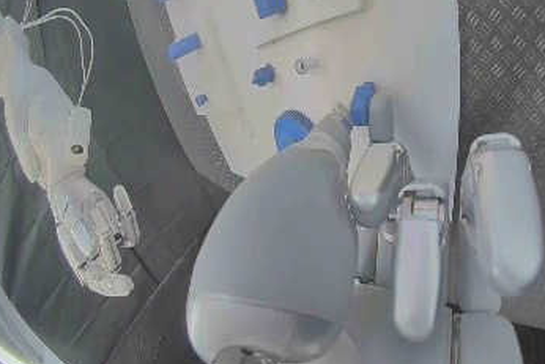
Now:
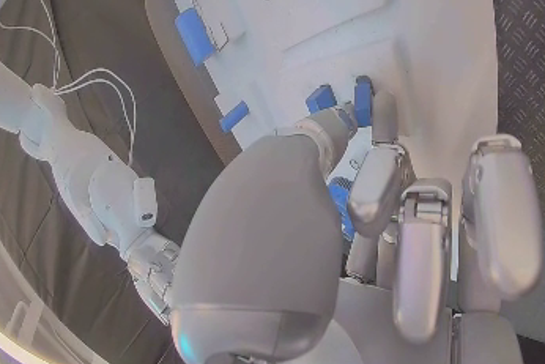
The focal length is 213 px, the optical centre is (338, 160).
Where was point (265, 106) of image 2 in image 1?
[216, 35]
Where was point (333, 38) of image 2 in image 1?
out of view
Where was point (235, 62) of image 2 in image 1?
out of view
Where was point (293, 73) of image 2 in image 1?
out of view
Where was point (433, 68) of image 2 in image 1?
out of view
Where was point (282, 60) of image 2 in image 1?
out of view
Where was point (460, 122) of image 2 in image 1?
out of view
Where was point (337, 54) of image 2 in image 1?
out of view
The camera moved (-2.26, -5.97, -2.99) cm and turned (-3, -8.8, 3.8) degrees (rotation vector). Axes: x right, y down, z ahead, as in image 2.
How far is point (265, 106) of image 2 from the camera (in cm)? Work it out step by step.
Match in image 1: (216, 35)
Lens distortion: too large to triangulate
Estimated depth ≈ 23.6 cm
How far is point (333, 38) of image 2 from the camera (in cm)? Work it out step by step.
Match in image 1: out of view, so can't triangulate
Estimated depth ≈ 13.2 cm
